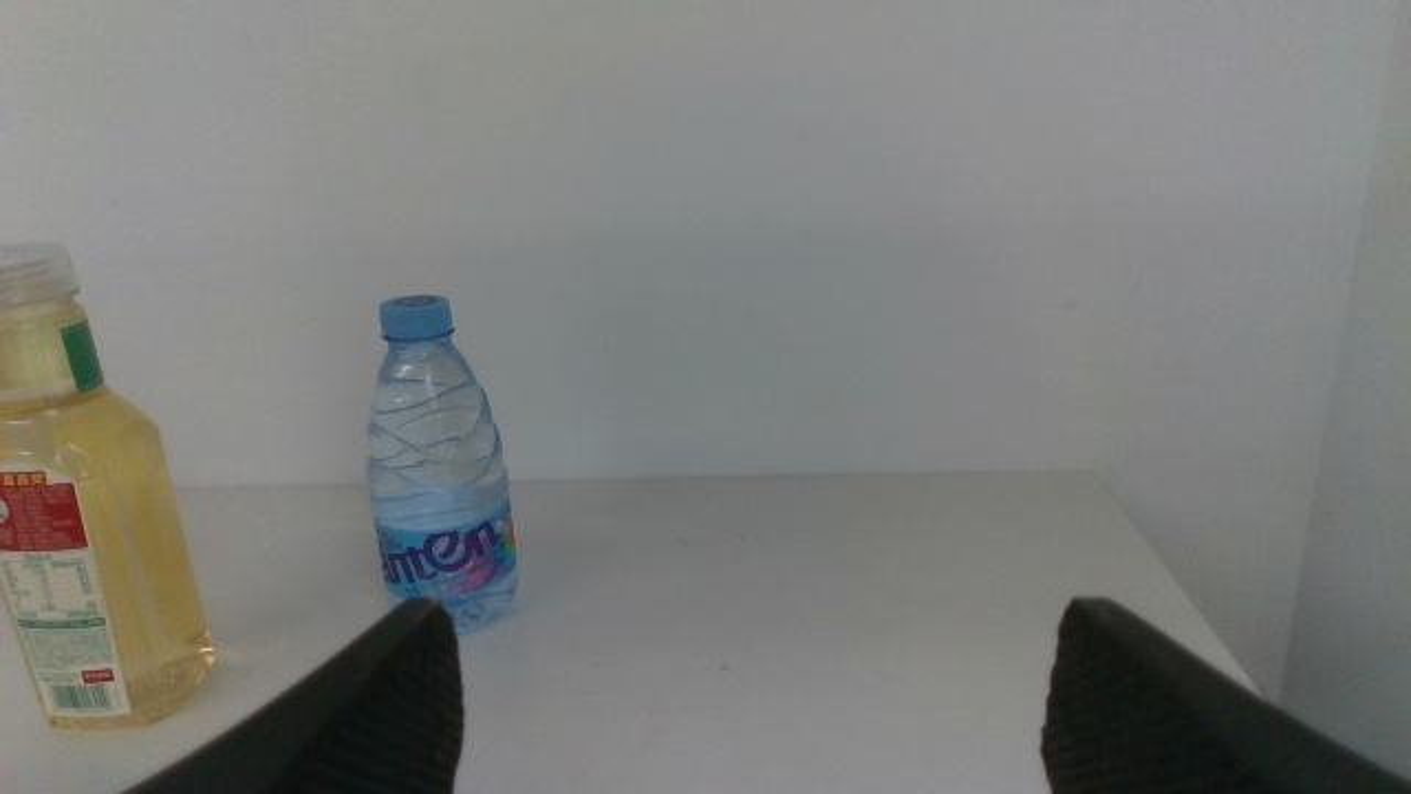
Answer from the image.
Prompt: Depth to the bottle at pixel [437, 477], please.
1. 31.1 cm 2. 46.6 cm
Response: 2

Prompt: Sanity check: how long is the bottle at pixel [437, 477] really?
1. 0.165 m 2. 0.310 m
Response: 1

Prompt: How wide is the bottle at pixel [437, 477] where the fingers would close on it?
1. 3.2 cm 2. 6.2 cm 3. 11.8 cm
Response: 2

